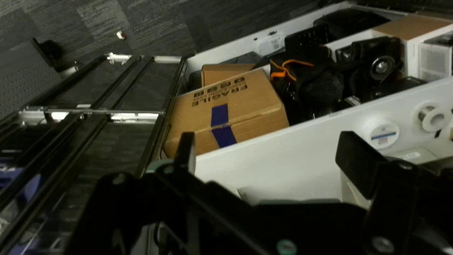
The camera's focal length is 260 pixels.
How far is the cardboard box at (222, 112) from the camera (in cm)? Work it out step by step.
Actual span ≈ 31.6 cm
Edge pixels: (169, 130), (278, 95)
Apparent span = √((278 - 169)² + (130 - 95)²) = 114 px
Depth = focal length · actual span / apparent span = 260 · 31.6 / 114 = 72.1 cm
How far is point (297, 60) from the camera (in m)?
0.85
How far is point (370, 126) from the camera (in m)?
0.55
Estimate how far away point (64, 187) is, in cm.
49.7
